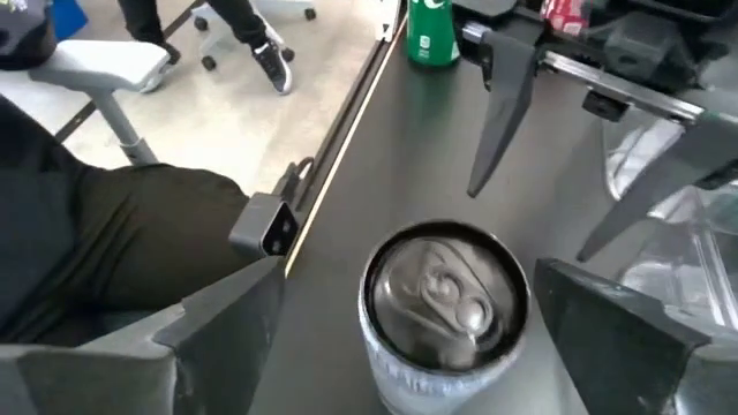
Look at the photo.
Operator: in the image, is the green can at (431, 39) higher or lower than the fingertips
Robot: higher
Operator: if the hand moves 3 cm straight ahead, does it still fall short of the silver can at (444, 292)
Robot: nope
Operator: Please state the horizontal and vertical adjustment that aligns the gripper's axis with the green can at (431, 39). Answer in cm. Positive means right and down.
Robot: [+5.5, -8.9]
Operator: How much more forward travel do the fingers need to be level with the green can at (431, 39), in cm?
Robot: 37.4
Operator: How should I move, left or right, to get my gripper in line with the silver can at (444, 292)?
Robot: right
